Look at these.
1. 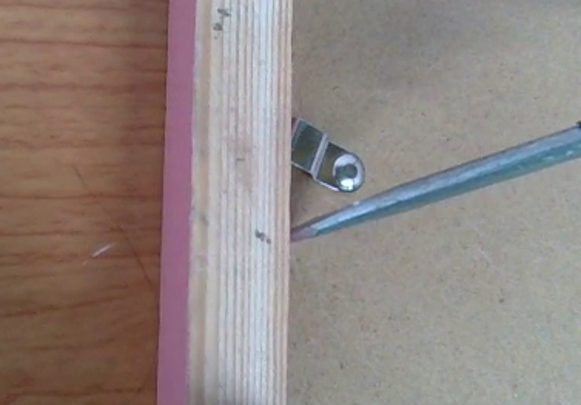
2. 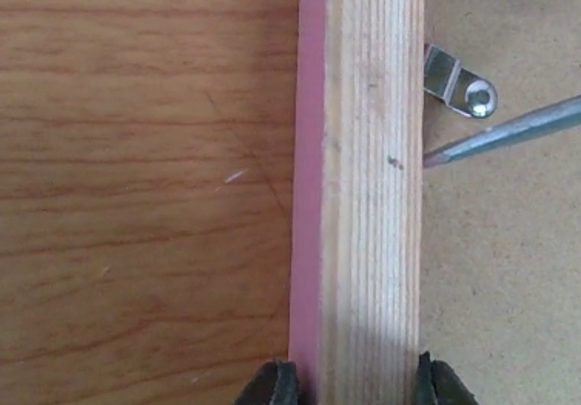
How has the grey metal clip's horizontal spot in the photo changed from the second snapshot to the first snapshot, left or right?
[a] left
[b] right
a

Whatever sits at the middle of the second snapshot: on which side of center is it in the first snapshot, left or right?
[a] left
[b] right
a

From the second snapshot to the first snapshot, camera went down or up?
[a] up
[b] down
a

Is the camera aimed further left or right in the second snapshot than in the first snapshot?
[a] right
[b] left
b

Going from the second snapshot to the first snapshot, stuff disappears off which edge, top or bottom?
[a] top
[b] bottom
b

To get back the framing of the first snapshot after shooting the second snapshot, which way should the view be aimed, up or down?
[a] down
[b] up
b

